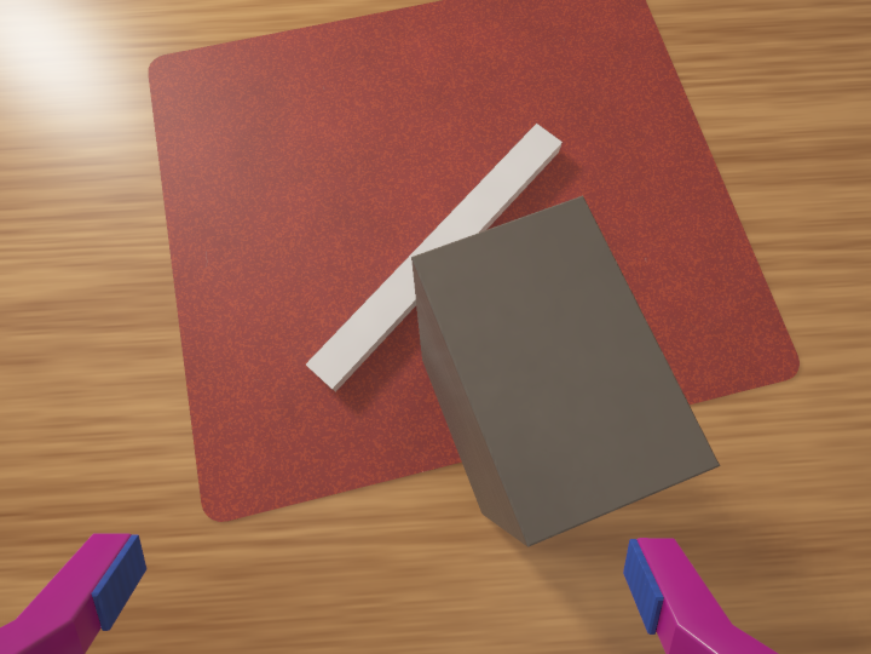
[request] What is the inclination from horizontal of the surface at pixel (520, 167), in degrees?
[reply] 0
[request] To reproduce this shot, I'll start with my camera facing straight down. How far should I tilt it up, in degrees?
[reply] 16
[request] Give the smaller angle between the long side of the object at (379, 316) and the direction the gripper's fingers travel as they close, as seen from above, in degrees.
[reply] 49
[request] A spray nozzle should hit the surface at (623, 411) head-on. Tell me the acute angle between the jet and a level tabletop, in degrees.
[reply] 90
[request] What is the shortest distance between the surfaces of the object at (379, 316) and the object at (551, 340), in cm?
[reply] 3.3
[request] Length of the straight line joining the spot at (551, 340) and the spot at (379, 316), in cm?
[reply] 22.3
